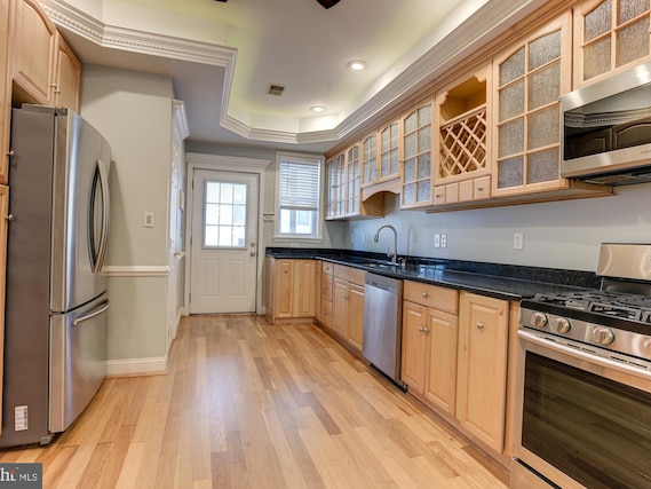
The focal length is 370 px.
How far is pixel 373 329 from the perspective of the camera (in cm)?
305

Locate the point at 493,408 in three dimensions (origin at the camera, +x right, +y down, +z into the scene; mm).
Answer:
(843, 819, 1830)

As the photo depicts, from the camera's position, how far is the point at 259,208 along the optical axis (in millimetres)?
5289

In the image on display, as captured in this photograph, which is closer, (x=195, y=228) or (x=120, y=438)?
(x=120, y=438)

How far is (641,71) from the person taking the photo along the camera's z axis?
147 cm

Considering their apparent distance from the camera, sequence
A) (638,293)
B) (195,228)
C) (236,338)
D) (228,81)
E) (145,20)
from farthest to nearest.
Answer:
(195,228)
(236,338)
(228,81)
(145,20)
(638,293)

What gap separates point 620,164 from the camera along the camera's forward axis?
5.08 ft

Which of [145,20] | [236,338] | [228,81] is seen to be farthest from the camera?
[236,338]

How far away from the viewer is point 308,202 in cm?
549

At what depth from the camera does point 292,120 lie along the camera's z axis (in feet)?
16.3

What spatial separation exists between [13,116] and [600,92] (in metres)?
2.81

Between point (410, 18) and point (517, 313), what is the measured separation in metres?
2.19

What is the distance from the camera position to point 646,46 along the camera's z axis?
1.53 meters

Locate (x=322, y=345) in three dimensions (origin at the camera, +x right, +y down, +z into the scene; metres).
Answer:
(-0.03, 1.07, 3.89)

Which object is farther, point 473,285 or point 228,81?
point 228,81

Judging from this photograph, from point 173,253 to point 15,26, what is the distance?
7.03ft

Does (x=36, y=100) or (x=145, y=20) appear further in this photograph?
(x=145, y=20)

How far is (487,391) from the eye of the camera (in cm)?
188

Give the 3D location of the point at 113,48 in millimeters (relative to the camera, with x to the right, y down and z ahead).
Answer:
(-1477, -1367, 2586)

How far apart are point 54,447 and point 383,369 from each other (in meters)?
2.11

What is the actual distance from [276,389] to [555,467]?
71.2 inches

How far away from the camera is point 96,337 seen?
251 cm

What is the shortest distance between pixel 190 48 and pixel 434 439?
3074mm
